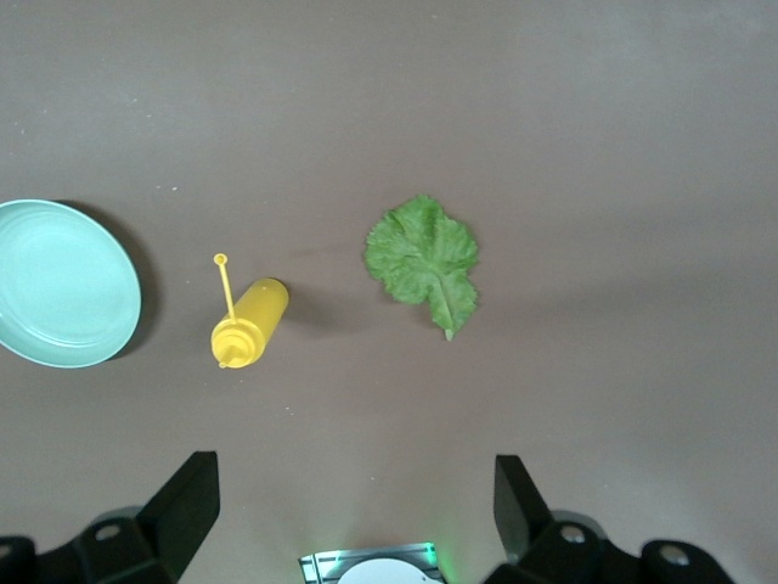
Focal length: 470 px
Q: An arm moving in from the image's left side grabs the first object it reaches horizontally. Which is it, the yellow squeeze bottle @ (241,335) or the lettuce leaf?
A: the yellow squeeze bottle
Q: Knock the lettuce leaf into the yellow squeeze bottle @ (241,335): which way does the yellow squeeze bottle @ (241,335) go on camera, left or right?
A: left
